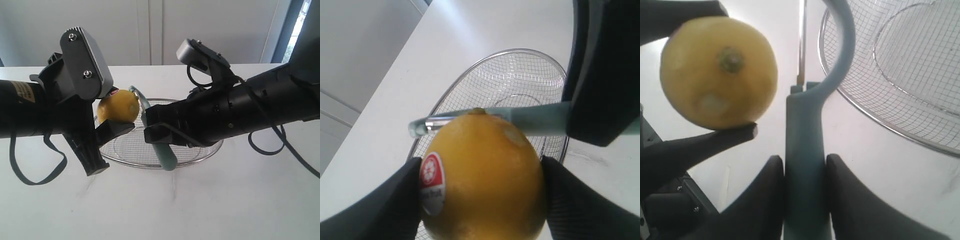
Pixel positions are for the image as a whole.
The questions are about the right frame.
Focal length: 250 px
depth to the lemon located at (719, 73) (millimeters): 102
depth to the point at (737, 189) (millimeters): 410
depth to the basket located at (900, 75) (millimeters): 298
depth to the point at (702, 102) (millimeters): 105
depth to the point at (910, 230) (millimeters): 60
